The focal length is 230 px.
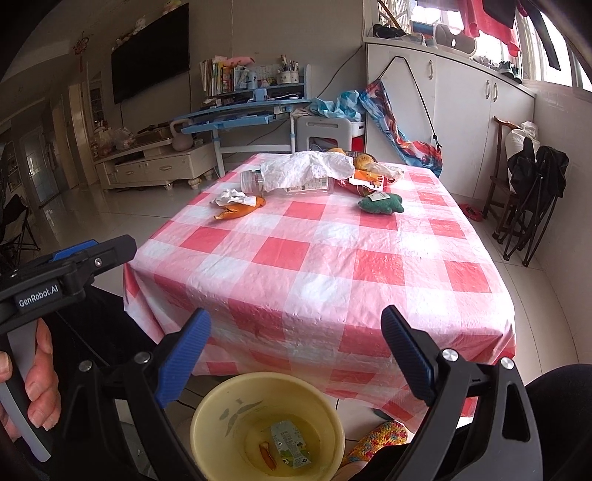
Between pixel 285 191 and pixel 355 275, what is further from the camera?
pixel 285 191

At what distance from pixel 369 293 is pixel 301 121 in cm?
125.4

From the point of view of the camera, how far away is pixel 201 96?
1.403 meters

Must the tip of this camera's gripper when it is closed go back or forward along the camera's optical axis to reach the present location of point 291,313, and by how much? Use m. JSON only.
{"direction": "forward", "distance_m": 0.064}

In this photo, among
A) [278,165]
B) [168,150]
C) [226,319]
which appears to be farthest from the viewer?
[168,150]

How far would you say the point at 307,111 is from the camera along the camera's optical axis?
117.3cm

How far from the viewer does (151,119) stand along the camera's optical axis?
1598 millimetres

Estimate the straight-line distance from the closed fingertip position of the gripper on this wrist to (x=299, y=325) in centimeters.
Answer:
7.2

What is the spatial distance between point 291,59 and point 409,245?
152.0 centimetres

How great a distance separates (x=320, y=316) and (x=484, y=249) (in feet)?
0.832

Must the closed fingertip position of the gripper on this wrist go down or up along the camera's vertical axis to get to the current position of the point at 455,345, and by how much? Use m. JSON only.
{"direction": "down", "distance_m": 0.057}

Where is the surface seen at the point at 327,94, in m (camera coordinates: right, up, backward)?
(0.207, 1.001, -1.222)

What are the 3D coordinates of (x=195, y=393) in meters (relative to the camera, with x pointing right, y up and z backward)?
(-0.266, -0.386, -0.474)

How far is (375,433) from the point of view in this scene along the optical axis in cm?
35.0

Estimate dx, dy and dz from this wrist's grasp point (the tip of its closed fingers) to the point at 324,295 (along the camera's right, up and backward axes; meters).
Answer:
(0.025, -0.007, -0.076)

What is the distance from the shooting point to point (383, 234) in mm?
281

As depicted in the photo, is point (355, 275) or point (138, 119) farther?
point (138, 119)

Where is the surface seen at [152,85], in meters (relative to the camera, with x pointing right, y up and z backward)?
(-1.340, 1.522, -1.386)

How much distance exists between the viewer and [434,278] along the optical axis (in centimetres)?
20.9

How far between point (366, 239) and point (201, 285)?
0.199 m

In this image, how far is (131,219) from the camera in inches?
50.91

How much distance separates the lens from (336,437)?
0.721ft

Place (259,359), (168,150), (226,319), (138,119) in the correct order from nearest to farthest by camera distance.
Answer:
(226,319) < (259,359) < (168,150) < (138,119)

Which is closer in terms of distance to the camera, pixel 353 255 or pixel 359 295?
pixel 359 295

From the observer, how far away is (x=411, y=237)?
0.890ft

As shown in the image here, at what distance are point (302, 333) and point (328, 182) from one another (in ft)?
0.833

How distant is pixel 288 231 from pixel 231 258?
8.2cm
